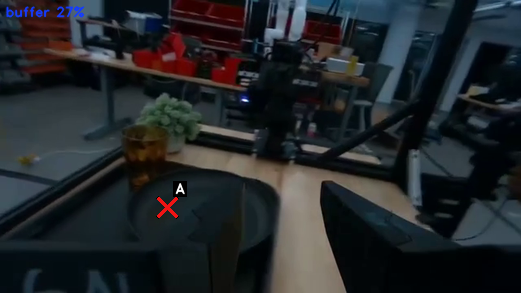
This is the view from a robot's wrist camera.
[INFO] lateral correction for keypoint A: Left 18.4 centimetres
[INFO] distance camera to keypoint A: 47.8 centimetres
